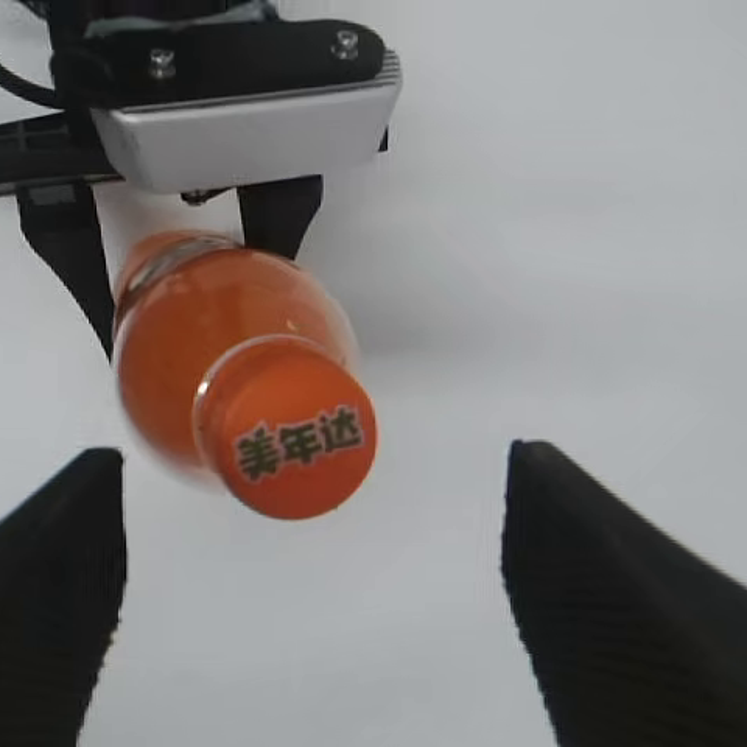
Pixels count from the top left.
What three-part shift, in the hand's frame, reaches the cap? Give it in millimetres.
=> left by 4, then up by 6, then forward by 13
